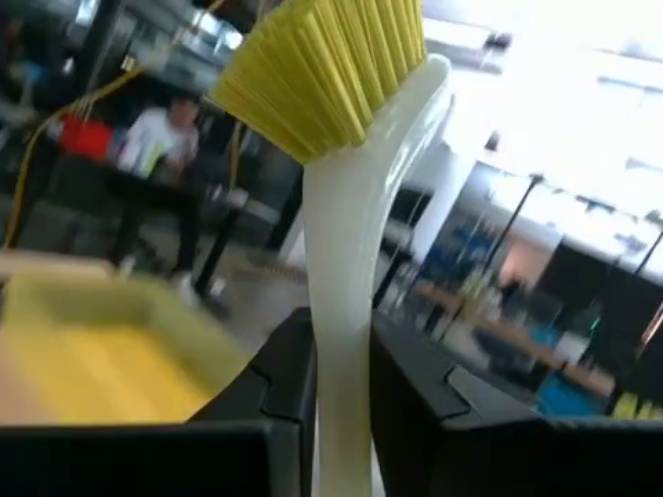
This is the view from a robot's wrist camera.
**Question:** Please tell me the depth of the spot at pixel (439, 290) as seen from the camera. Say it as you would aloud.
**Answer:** three hundred nine centimetres

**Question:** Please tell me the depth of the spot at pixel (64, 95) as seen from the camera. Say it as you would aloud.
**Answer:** three hundred centimetres

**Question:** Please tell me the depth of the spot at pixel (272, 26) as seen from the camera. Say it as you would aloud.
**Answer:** nine centimetres

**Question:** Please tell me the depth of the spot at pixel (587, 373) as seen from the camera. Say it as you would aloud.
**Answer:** two hundred sixty centimetres

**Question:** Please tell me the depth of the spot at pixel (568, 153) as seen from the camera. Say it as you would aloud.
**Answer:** four hundred eight centimetres

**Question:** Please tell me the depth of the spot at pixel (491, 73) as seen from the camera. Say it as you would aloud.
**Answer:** four hundred thirty-seven centimetres

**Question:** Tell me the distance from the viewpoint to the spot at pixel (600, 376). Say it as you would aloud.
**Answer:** two hundred fifty-nine centimetres

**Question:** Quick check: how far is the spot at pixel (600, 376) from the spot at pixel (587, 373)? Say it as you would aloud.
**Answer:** six centimetres

